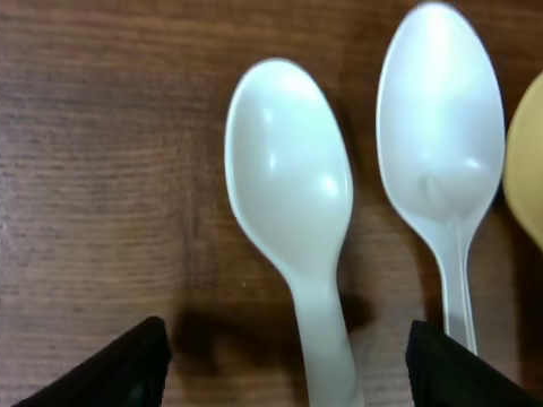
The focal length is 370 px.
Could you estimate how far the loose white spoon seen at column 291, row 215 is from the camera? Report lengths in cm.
The loose white spoon seen at column 291, row 215 sits about 9.3 centimeters away.
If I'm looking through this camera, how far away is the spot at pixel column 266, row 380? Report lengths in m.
About 0.106 meters from the camera.
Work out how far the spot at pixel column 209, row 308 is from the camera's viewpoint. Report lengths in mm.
Maybe 104 millimeters.
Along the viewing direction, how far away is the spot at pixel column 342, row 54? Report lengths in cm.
Roughly 10.6 centimeters.
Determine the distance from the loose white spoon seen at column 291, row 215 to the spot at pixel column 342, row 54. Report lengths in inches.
About 2.0 inches.
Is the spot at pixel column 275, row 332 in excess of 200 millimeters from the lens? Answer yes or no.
no
